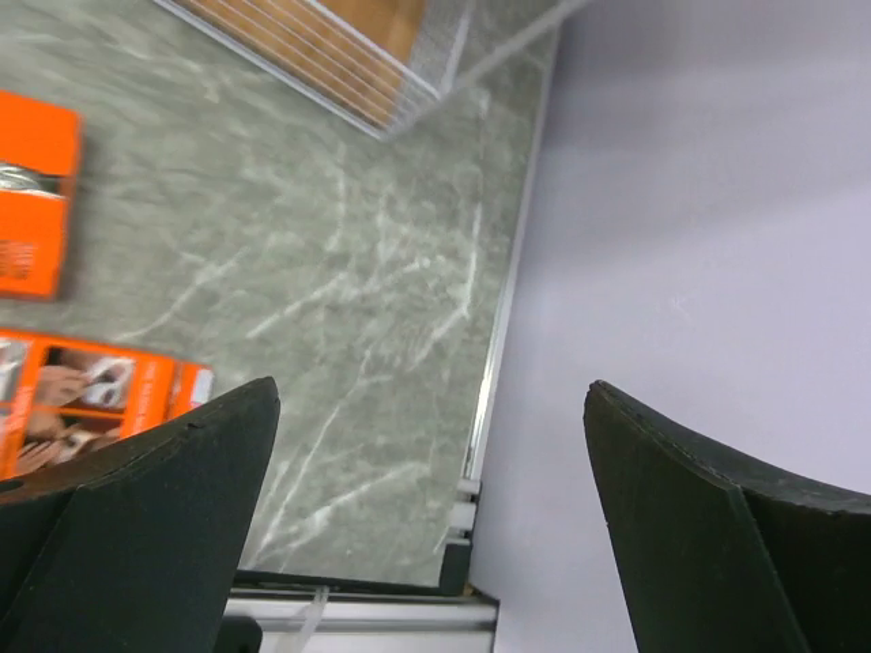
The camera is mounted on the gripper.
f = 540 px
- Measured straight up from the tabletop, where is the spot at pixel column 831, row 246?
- About 23.6 cm
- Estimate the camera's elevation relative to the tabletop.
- About 35.2 cm
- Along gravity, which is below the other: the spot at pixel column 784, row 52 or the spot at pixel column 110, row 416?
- The spot at pixel column 110, row 416
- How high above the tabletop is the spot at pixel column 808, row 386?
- About 22.6 cm
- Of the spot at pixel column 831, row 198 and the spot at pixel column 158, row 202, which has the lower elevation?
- The spot at pixel column 158, row 202
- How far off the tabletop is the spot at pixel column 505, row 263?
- About 0.0 cm
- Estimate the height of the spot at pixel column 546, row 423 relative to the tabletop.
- About 3.3 cm
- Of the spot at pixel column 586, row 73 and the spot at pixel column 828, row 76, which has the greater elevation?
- The spot at pixel column 828, row 76
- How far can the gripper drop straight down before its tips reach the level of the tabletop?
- About 22.6 cm
